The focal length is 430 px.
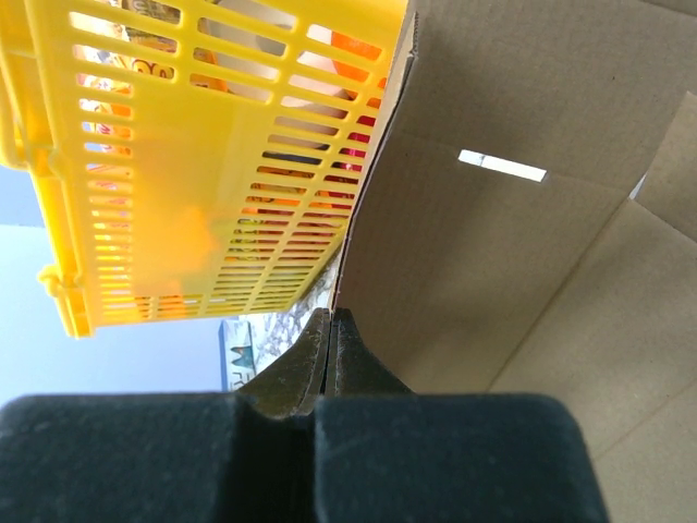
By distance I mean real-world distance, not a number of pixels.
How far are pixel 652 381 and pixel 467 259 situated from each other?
0.256 feet

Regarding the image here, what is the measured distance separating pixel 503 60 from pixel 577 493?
12.9 cm

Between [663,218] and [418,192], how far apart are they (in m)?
0.089

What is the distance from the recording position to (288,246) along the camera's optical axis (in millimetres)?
386

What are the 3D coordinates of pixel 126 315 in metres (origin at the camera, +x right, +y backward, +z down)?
(-0.230, -0.435, 0.053)

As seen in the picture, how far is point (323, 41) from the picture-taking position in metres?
0.220

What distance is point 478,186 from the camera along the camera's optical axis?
15.3 cm

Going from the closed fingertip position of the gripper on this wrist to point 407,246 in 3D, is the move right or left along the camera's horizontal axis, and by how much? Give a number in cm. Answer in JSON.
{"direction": "right", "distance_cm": 2.8}

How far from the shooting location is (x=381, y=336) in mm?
188

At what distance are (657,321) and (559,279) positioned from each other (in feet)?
0.124

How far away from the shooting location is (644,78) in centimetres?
13.5

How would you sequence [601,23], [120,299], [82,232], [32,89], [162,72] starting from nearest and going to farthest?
[601,23], [32,89], [162,72], [82,232], [120,299]

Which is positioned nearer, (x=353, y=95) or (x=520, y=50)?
(x=520, y=50)

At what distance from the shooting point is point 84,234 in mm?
296

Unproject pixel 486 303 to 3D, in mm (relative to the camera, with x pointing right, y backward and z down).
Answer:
(58, -184, 17)

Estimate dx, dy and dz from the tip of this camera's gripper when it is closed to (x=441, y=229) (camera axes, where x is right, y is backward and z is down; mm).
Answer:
(40, -13, -33)

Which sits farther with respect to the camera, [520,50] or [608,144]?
[608,144]

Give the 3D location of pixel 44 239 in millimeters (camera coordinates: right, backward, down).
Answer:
(-589, -810, -47)

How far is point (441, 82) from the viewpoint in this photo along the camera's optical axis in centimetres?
13.0

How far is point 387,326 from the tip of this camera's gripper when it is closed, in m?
0.043

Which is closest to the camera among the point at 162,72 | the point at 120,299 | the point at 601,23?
the point at 601,23

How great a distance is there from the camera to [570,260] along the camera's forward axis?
175mm

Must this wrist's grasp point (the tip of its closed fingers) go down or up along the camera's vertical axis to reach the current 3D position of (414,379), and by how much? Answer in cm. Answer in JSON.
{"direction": "down", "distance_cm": 3.7}

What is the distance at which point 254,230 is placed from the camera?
0.349 metres

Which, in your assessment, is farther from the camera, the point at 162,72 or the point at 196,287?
the point at 196,287

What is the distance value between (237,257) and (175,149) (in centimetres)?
14.9

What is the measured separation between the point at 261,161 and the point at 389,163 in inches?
6.12
